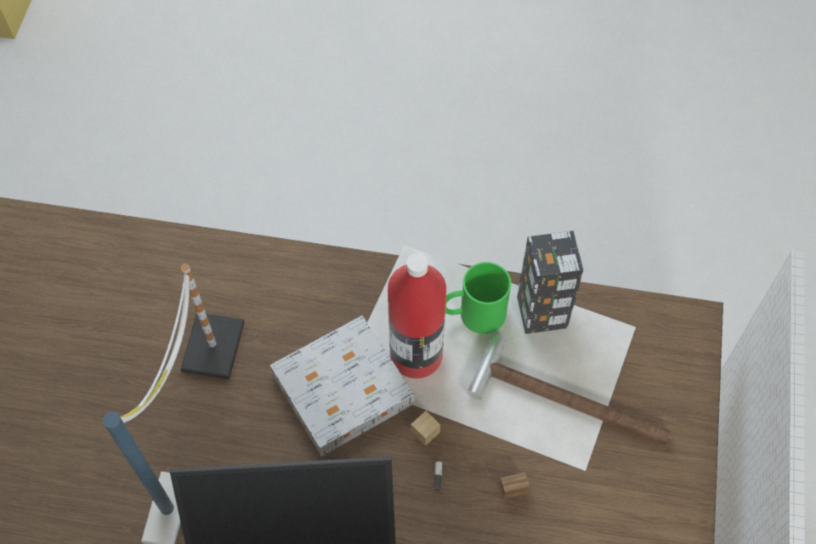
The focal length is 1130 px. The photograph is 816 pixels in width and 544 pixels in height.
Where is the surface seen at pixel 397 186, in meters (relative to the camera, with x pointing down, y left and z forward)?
(-0.208, 0.026, 2.769)

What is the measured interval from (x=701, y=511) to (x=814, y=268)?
1099 mm

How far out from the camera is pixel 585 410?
5.949 feet

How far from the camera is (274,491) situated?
5.332 ft

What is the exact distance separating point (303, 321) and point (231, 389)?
0.549ft

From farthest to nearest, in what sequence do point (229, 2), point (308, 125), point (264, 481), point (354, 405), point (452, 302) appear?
point (229, 2), point (308, 125), point (452, 302), point (354, 405), point (264, 481)

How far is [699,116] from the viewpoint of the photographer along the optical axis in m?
2.87

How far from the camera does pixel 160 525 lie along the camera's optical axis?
172.9 centimetres

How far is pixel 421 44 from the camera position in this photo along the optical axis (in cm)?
298.4

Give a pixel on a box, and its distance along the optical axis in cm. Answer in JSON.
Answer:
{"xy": [549, 281], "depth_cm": 174.4}

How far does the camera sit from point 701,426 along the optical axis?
5.974 feet

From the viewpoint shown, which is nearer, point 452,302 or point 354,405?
point 354,405

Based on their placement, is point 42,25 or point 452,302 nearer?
point 452,302

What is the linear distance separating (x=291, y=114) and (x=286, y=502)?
1.44 m

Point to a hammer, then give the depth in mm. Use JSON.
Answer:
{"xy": [555, 393], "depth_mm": 1821}

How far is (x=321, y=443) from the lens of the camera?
176.6 cm

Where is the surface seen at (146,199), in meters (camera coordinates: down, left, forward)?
(-0.176, 0.634, 2.753)

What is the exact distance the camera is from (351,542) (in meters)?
1.70

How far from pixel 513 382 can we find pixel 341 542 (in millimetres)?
380
